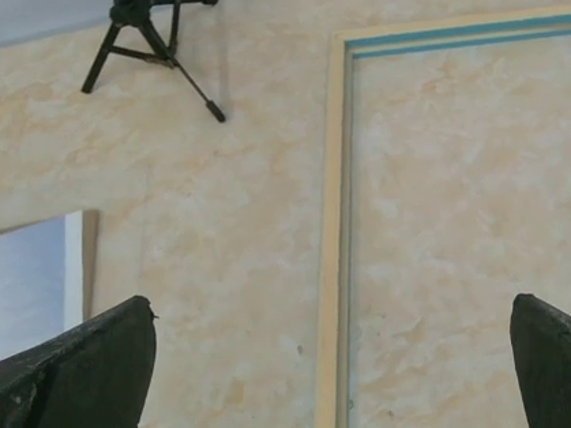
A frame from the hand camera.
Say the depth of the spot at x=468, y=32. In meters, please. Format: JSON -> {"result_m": 0.536}
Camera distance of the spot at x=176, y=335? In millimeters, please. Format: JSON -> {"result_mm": 479}
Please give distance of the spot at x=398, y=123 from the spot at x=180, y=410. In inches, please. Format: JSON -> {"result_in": 11.7}
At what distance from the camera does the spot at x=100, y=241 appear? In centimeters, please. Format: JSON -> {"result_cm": 54.3}
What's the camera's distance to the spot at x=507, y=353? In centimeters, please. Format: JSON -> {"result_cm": 40.0}
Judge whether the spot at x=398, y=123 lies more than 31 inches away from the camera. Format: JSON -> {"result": false}
